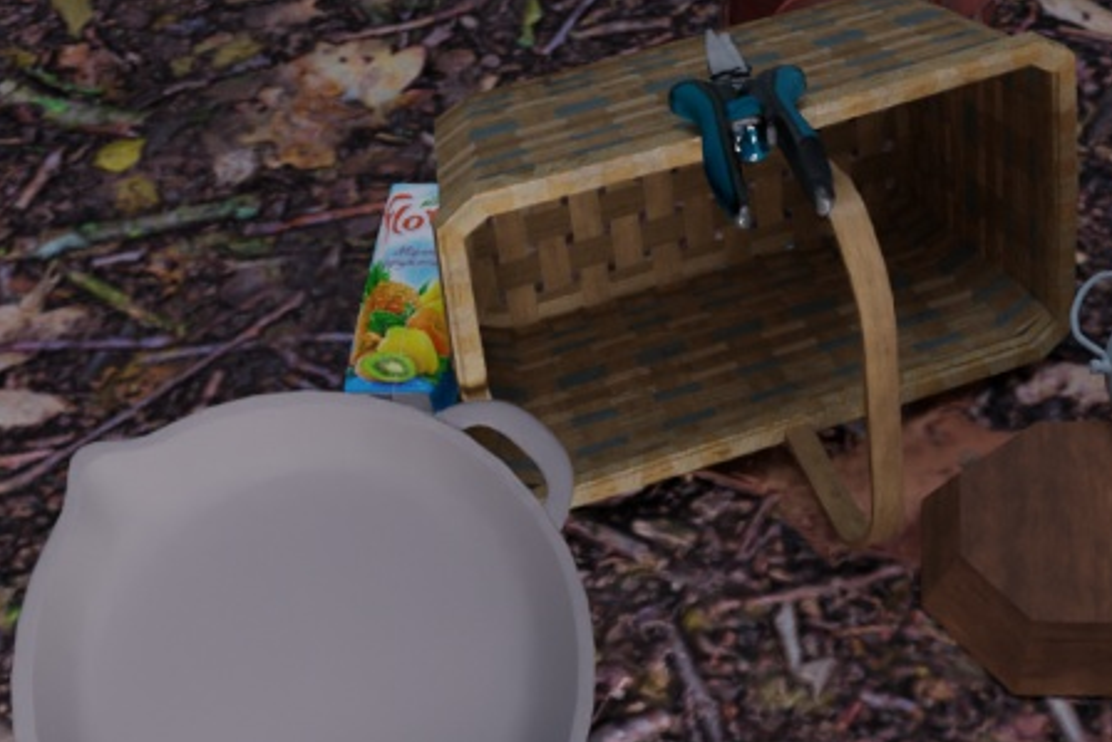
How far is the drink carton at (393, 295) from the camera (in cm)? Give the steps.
Edges: (433, 183), (396, 398)
Real size ≈ 9.0 cm
Size in pixels = √((433 − 396)² + (398 − 183)²) = 218 px
Focal length ≈ 2280 px
Distance = focal length × real size ÷ size in pixels = 2280 × 9.0 ÷ 218 = 94.1 cm
